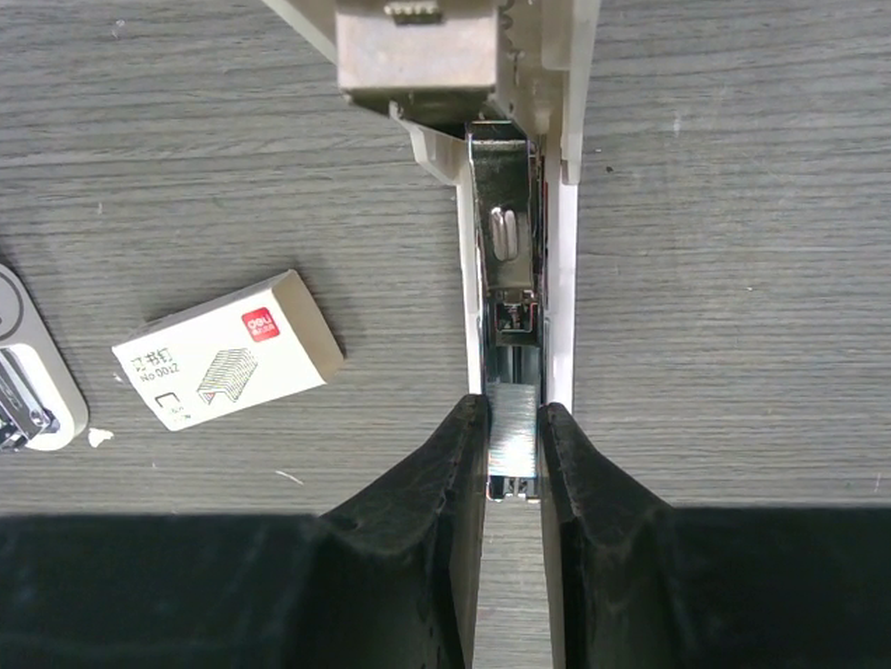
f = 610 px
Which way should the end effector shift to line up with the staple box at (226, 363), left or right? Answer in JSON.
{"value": "left"}

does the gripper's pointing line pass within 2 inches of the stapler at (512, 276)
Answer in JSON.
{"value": true}

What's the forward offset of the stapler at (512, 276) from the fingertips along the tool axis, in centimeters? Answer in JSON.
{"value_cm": 1.2}

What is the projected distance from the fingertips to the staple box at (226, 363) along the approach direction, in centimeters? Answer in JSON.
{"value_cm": 1.9}

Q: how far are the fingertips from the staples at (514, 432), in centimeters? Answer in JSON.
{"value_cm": 0.5}

